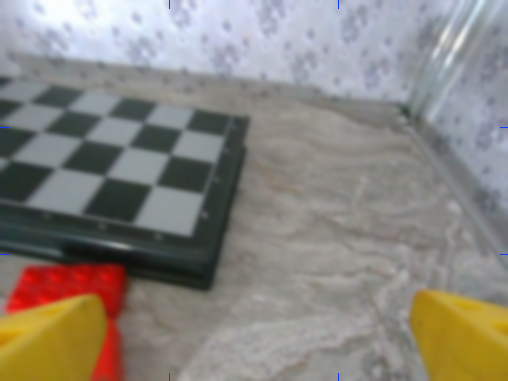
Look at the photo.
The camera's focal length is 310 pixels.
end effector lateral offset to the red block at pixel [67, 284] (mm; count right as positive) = -123
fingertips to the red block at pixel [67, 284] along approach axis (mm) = 86
